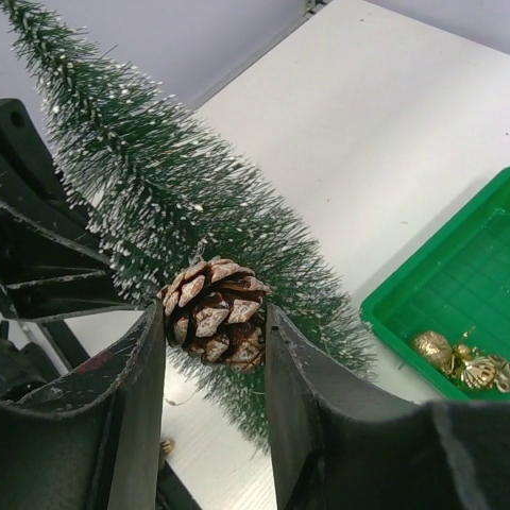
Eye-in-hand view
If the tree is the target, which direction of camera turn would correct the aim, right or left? Left.
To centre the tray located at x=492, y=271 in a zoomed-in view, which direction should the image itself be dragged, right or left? Left.
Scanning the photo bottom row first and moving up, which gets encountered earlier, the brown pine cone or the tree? The brown pine cone.
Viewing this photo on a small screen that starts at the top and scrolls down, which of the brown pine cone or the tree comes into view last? The brown pine cone.
